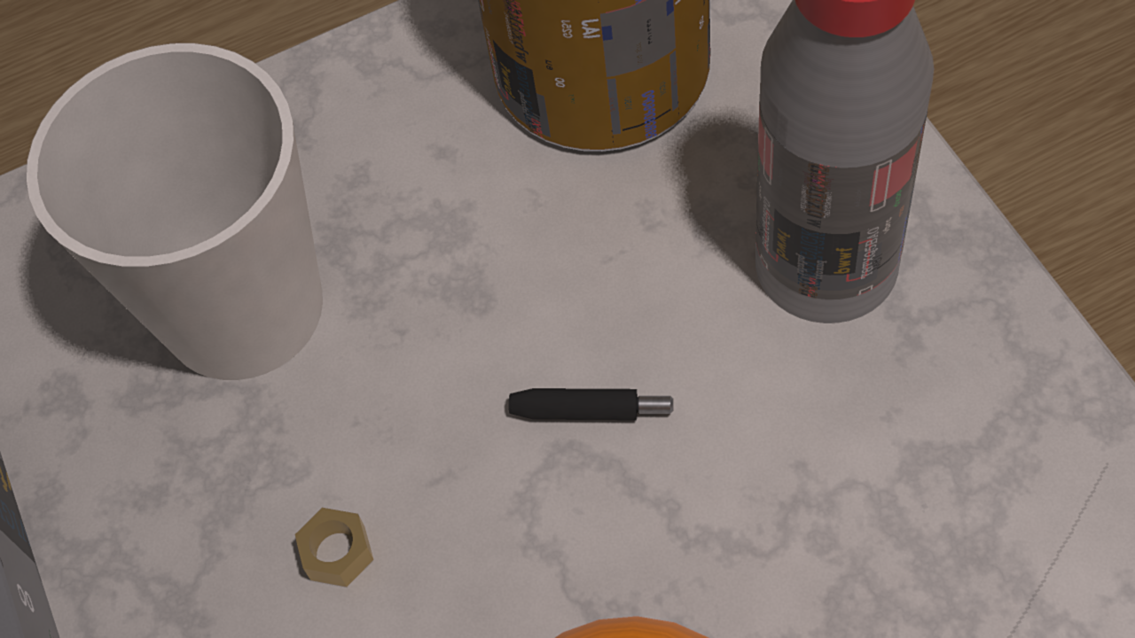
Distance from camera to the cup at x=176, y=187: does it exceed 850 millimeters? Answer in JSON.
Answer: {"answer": false}
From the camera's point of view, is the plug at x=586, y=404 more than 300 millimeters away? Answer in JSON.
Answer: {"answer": true}
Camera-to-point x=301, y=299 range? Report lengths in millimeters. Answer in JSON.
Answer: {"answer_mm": 494}
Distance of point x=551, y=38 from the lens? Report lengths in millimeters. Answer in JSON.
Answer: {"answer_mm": 490}
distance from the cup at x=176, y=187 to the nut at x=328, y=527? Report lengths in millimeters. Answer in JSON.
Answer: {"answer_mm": 118}
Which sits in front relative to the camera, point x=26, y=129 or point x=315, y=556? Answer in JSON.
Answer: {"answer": "point x=315, y=556"}
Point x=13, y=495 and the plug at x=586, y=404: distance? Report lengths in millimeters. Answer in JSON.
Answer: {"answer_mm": 177}
